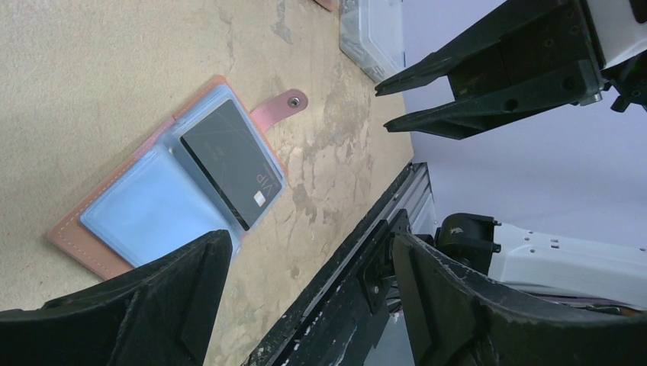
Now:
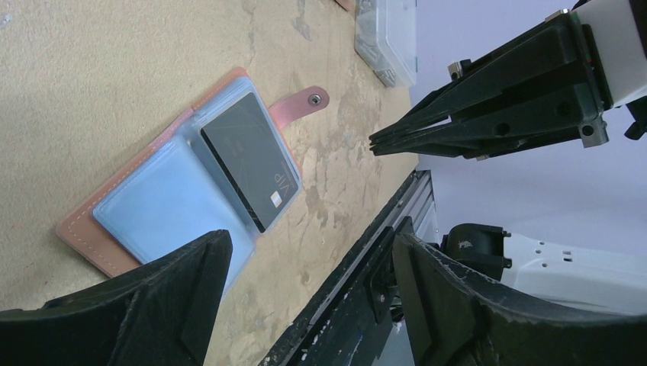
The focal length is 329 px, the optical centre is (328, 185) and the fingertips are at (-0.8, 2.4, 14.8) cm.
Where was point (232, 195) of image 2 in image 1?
[215, 197]
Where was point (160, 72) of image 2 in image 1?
[140, 86]
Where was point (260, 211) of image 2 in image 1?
[243, 210]
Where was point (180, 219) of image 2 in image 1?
[165, 222]
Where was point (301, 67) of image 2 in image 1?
[283, 70]
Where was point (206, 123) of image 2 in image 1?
[185, 131]
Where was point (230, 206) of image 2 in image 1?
[214, 207]
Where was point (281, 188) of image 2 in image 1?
[264, 188]
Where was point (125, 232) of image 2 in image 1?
[112, 235]
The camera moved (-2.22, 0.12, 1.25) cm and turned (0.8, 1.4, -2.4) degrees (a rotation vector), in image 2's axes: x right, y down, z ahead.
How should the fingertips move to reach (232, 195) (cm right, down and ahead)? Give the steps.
Match in image 1: (215, 197)
Lens distortion: small
Without the rotation = (215, 197) rotated by (-0.8, -1.4, 2.4) degrees = (205, 197)
Shift in x = 205 - 232 = -27 px
Pixels from centre = 205 - 328 = -123 px
Depth = (focal length * move right - pixels from centre * move ahead) / shift = (329 * (-2.22) - (-123) * 1.25) / (-27) = (-730.38 - (-153.75)) / (-27) = -576.63 / (-27) = 21.4 cm
Right of the camera = (x - centre x) * depth / focal length = (232 - 328) * 21.4 / 329 = -6.2 cm
Down from the camera = (y - centre y) * depth / focal length = (195 - 185) * 21.4 / 329 = 0.7 cm
From the fingertips = (right, down, depth) - fingertips = (-6.2, 0.7, 21.4) - (-0.8, 2.4, 14.8) = (-5.4, -1.7, 6.6) cm
Between the fingers? no
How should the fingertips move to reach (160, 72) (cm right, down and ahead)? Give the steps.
Match in image 1: (140, 86)
Lens distortion: small
Without the rotation = (140, 86) rotated by (-0.8, -1.4, 2.4) degrees = (134, 82)
Shift in x = 134 - 160 = -26 px
Pixels from centre = 134 - 328 = -194 px
Depth = (focal length * move right - pixels from centre * move ahead) / shift = (329 * (-2.22) - (-194) * 1.25) / (-26) = (-730.38 - (-242.5)) / (-26) = -487.88 / (-26) = 18.8 cm
Right of the camera = (x - centre x) * depth / focal length = (160 - 328) * 18.8 / 329 = -9.6 cm
Down from the camera = (y - centre y) * depth / focal length = (72 - 185) * 18.8 / 329 = -6.5 cm
From the fingertips = (right, down, depth) - fingertips = (-9.6, -6.5, 18.8) - (-0.8, 2.4, 14.8) = (-8.8, -8.9, 4.0) cm
Between the fingers? no
